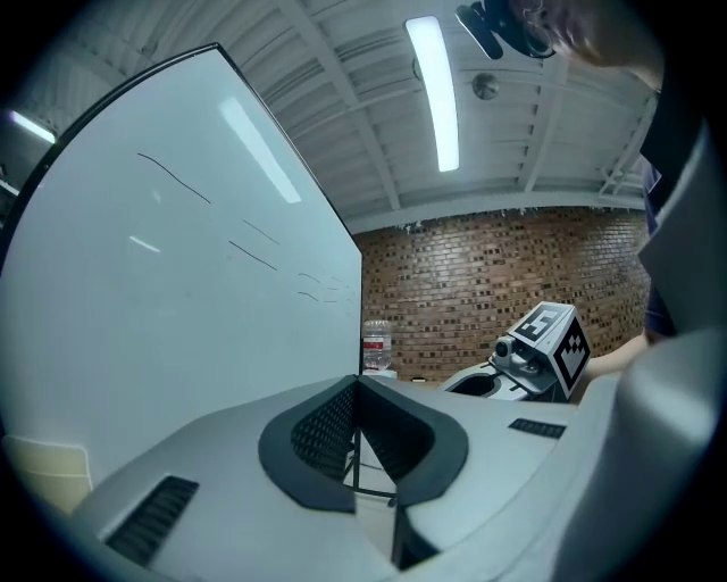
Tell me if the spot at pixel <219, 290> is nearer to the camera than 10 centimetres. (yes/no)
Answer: No.
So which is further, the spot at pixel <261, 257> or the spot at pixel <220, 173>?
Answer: That's the spot at pixel <261, 257>.
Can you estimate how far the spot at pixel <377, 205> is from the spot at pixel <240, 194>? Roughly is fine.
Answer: Approximately 225 centimetres.
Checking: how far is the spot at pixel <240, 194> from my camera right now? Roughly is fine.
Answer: Maybe 29 centimetres.
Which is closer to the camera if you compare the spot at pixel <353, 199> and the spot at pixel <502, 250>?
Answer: The spot at pixel <502, 250> is closer.
